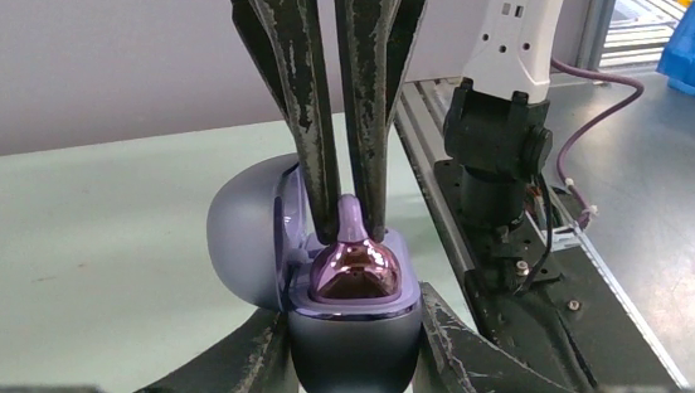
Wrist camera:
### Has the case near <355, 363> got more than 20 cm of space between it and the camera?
No.

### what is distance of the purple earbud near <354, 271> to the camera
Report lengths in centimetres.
10.4 cm.

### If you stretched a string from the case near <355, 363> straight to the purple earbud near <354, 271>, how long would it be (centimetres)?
1.7 cm.

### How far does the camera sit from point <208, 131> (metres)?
0.729 m.

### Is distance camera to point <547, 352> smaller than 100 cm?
Yes.

